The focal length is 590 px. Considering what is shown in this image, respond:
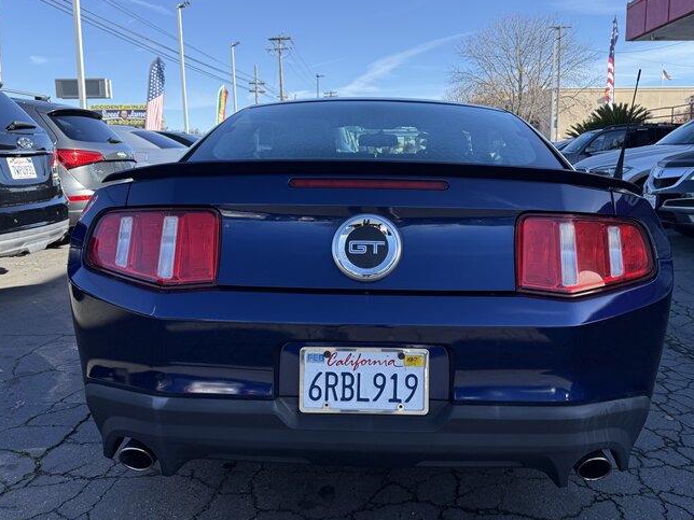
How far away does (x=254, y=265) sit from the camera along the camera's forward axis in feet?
5.61

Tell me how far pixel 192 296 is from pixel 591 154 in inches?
437

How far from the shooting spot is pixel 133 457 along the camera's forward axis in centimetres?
185

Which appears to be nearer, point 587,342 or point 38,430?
point 587,342

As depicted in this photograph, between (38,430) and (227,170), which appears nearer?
(227,170)

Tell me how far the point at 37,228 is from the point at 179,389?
12.9 feet

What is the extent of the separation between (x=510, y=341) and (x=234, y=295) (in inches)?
30.9

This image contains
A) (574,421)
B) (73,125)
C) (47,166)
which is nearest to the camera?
(574,421)

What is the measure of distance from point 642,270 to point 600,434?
0.51 metres

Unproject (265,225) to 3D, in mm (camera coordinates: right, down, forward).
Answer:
(-234, -100, 1724)

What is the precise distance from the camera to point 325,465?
1.77m

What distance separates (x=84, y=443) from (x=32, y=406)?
22.2 inches

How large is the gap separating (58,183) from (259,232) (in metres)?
4.51

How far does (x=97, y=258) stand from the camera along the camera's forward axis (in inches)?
75.1

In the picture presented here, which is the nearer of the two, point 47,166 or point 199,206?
point 199,206

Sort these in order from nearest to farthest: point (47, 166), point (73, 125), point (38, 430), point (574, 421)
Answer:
point (574, 421)
point (38, 430)
point (47, 166)
point (73, 125)

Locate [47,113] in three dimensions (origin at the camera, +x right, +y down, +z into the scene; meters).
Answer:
(-3.19, -1.57, 6.46)

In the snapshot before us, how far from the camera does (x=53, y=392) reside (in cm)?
326

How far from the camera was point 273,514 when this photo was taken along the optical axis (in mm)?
2183

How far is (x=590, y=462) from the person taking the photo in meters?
1.74

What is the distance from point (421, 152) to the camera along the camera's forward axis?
2.49 m

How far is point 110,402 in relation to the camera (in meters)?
1.81

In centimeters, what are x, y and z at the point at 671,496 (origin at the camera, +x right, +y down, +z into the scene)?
(124, 91, 223)
